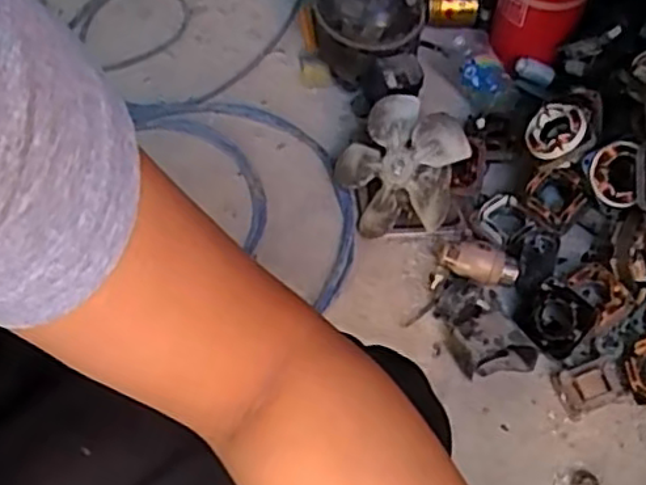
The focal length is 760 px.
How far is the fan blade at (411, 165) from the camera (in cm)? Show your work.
Edge pixels: (389, 96), (389, 233)
True size ≈ 18.2 cm
Apparent size = 233 − 96 = 137 px
Distance from the camera = focal length × true size / apparent size = 760 × 18.2 / 137 = 101.0 cm
